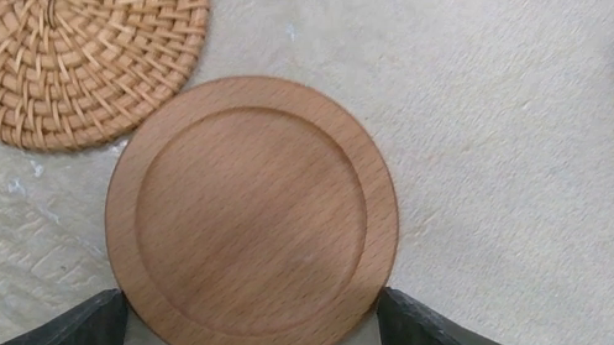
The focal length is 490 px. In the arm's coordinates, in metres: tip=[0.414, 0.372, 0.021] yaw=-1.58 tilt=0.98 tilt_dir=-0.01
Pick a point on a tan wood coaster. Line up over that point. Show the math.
Tan wood coaster: pixel (252, 203)
Where the gripper would land: (251, 301)
Gap right in the image ≈ 0.001 m
Gap up in the image ≈ 0.029 m
Image right, in the arm's axes = (cos(yaw), sin(yaw)) = (cos(-1.58), sin(-1.58)) = (-0.009, -1.000)
Image up, in the arm's axes = (-sin(yaw), cos(yaw)) = (1.000, -0.009)
Move = gap right * image right + gap up * image up = 0.001 * (-0.009, -1.000) + 0.029 * (1.000, -0.009) = (0.029, -0.001) m
Target = tip + move = (0.414, 0.372) + (0.029, -0.001) = (0.443, 0.371) m
Length of the move = sqrt(0.029^2 + (-0.001)^2) = 0.029 m
Lined up already (within 0.02 m)? 0.029 >= 0.02, so no
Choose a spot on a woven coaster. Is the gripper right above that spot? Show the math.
Woven coaster: pixel (52, 42)
Where the gripper would land: (251, 301)
Gap right in the image ≈ -0.063 m
Gap up in the image ≈ 0.079 m
Image right, in the arm's axes = (cos(yaw), sin(yaw)) = (cos(-1.58), sin(-1.58)) = (-0.009, -1.000)
Image up, in the arm's axes = (-sin(yaw), cos(yaw)) = (1.000, -0.009)
Move = gap right * image right + gap up * image up = -0.063 * (-0.009, -1.000) + 0.079 * (1.000, -0.009) = (0.080, 0.062) m
Target = tip + move = (0.414, 0.372) + (0.080, 0.062) = (0.494, 0.434) m
Length of the move = sqrt(0.080^2 + 0.062^2) = 0.101 m
Lined up (within 0.02 m)? 0.101 >= 0.02, so no
